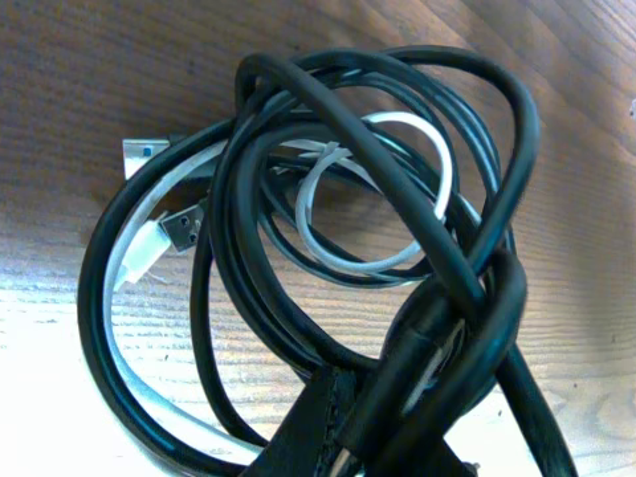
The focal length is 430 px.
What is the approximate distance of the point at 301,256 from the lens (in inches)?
6.03

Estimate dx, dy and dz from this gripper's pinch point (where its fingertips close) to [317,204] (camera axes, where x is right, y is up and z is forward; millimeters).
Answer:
(-8, 47, 75)

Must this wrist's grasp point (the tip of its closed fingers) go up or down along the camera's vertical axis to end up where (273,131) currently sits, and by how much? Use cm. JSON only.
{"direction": "up", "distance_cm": 6.1}

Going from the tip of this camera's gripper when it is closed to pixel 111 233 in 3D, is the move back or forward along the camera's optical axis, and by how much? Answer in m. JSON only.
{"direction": "forward", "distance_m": 0.021}

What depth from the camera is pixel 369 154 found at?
81 millimetres

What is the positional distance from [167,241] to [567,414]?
1.087ft

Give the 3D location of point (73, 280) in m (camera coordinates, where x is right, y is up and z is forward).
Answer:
(-0.072, -0.012, 0.134)

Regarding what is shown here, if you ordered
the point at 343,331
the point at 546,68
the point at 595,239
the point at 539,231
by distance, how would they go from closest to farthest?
the point at 343,331 → the point at 546,68 → the point at 539,231 → the point at 595,239

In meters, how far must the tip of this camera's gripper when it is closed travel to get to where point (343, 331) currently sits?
0.094

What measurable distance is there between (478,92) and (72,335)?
0.645ft

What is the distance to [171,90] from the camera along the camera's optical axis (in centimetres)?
13.7

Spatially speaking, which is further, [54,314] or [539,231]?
[539,231]

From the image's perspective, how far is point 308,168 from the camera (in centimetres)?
14.3

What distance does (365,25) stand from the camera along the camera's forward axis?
0.166m

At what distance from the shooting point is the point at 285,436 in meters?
0.064

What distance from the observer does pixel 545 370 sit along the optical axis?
0.288 m

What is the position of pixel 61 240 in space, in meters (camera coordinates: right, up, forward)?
(-0.073, -0.001, 0.130)

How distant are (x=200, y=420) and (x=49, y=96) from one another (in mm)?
113

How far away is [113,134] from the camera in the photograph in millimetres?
132

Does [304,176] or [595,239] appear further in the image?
[595,239]

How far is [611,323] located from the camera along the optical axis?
1.094 ft

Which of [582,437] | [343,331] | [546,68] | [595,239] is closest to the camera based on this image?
[343,331]

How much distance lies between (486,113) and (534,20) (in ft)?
0.199

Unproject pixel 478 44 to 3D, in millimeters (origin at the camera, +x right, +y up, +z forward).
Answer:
(77, 93, 199)

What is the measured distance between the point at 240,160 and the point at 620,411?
44.5cm

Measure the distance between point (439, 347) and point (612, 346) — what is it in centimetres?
36.2

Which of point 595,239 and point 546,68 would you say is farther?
point 595,239
